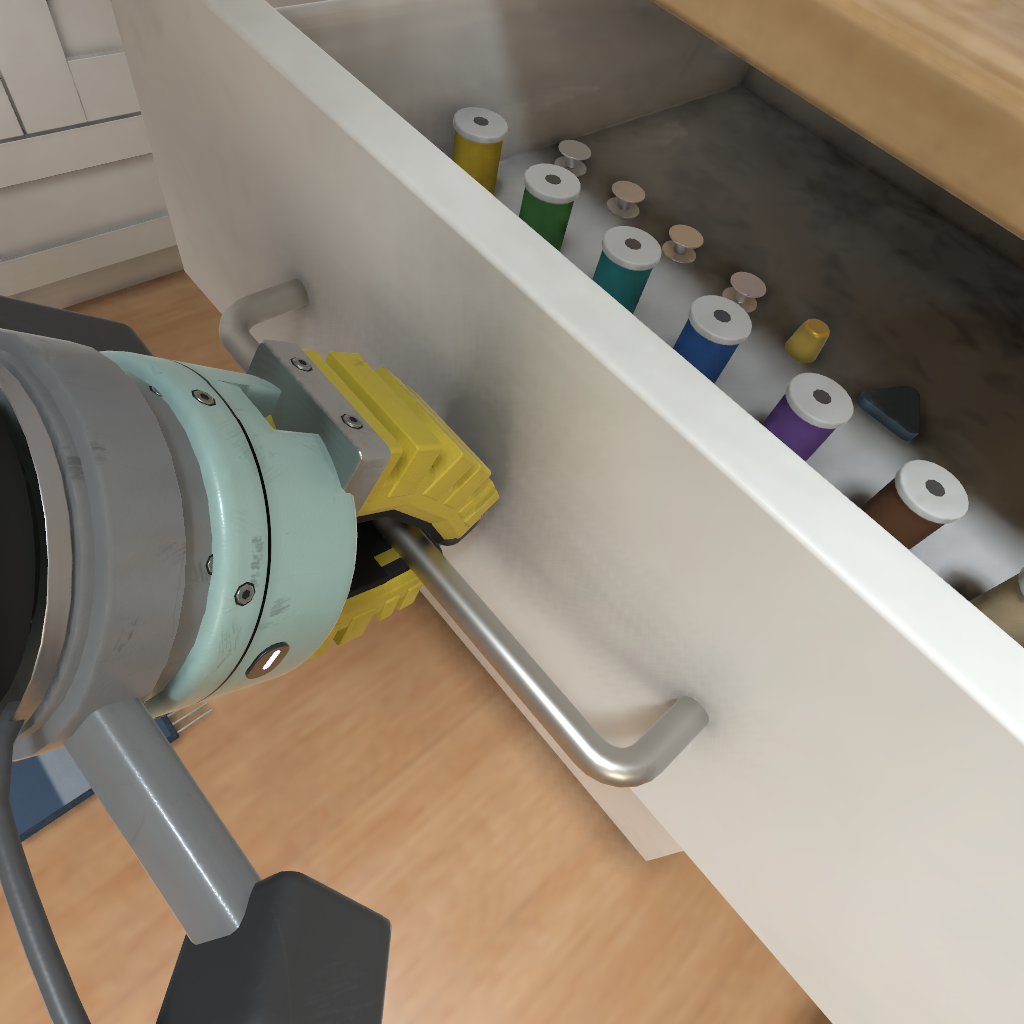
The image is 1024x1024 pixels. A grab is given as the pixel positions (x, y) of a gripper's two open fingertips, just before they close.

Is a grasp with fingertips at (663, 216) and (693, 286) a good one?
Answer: Yes

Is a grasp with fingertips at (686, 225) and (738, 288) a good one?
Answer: No

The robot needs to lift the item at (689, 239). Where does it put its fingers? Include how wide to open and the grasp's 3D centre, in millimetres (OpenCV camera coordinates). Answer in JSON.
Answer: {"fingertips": [[646, 235], [713, 263]], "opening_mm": 42, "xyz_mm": [98, -153, 388]}

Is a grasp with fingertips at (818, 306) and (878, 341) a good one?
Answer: No

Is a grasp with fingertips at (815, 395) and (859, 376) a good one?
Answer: No

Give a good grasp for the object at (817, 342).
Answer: [[772, 328], [834, 366]]

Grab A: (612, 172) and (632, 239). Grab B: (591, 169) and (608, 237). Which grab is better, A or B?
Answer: A

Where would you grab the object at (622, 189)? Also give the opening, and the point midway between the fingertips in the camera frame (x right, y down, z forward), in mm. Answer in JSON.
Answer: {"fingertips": [[591, 193], [656, 215]], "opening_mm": 42, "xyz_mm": [67, -186, 402]}

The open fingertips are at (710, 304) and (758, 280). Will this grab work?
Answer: Yes

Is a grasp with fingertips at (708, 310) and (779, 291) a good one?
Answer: Yes

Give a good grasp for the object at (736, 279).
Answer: [[706, 279], [774, 313]]

